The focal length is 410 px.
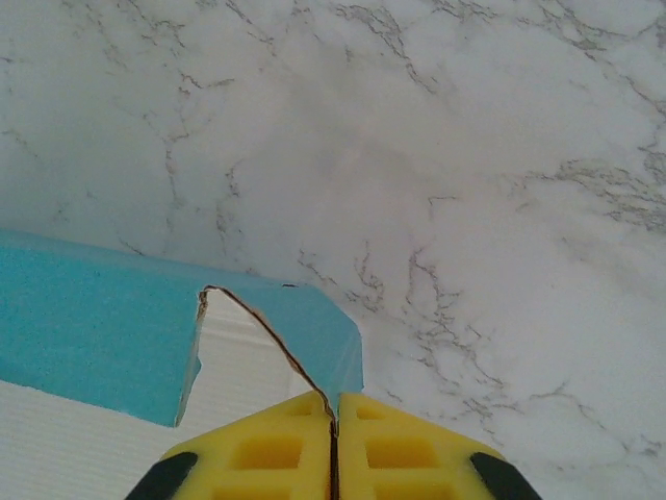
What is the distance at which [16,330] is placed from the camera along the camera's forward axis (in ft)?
0.273

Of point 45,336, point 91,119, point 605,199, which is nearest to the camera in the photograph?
point 45,336

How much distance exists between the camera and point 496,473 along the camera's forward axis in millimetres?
58

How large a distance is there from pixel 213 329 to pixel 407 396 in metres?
0.103

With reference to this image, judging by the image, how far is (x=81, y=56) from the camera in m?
0.217

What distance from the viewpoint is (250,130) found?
207mm

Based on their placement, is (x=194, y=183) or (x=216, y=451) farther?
(x=194, y=183)

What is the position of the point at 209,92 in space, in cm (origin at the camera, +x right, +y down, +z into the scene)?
(-6.3, -8.3, 20.9)

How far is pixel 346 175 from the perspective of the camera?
0.202 metres

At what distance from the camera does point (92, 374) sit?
79 millimetres

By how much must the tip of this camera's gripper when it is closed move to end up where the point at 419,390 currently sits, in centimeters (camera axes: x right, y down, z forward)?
(4.2, 3.1, 10.7)

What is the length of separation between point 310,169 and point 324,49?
0.060 metres

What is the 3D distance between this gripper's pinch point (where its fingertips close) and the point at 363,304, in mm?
111

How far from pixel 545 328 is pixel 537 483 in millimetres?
75

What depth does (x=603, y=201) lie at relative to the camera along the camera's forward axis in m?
0.189

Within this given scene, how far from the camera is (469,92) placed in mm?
195

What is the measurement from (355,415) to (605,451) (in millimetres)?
179

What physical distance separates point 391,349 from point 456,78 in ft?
0.441

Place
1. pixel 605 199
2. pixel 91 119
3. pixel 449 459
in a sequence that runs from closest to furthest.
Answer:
pixel 449 459 < pixel 605 199 < pixel 91 119

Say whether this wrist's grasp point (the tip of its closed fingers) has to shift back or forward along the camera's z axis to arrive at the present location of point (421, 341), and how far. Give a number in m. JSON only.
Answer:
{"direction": "forward", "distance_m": 0.106}

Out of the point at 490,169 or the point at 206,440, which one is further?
the point at 490,169

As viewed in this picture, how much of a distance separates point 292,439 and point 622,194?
193mm

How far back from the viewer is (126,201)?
215 millimetres

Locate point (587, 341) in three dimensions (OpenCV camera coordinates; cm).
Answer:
(12.0, 4.1, 19.1)

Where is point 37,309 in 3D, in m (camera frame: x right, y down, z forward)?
(-0.060, 0.012, 0.083)

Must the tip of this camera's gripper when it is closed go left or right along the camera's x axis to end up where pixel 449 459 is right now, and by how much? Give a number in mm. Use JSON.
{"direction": "right", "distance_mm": 17}
